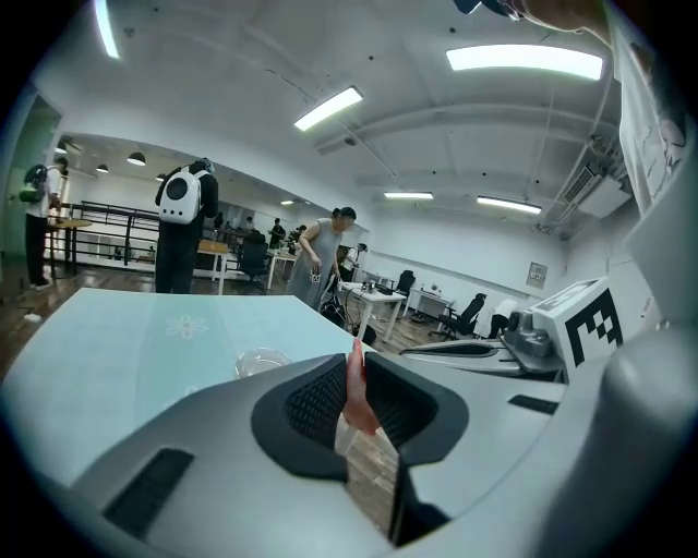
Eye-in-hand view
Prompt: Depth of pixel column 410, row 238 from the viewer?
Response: About 4.562 m

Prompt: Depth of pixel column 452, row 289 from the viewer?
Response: About 3.863 m

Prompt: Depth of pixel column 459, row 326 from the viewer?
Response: About 2.638 m

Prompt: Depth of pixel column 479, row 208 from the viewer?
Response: About 3.262 m

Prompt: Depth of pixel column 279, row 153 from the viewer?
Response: About 2.711 m

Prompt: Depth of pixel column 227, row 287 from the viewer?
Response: About 2.408 m

